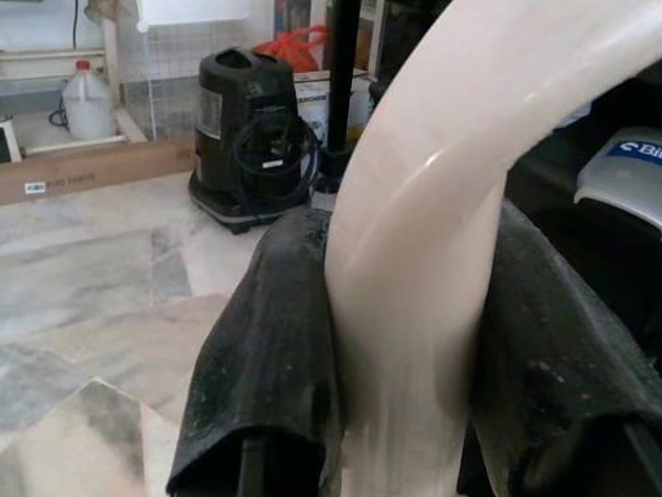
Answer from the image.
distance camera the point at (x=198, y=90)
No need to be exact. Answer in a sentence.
In this image, the depth of the point at (x=198, y=90) is roughly 134cm.
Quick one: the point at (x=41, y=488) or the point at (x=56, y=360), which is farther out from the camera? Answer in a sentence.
Out of the point at (x=56, y=360) and the point at (x=41, y=488), the one further from the camera is the point at (x=56, y=360).
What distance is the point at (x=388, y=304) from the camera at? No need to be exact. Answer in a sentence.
From the viewpoint of this photo, the point at (x=388, y=304) is 6cm away.
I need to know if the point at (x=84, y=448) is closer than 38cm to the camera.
nope
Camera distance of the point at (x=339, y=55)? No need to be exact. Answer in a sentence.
As far as I can tell, the point at (x=339, y=55) is 141cm from the camera.
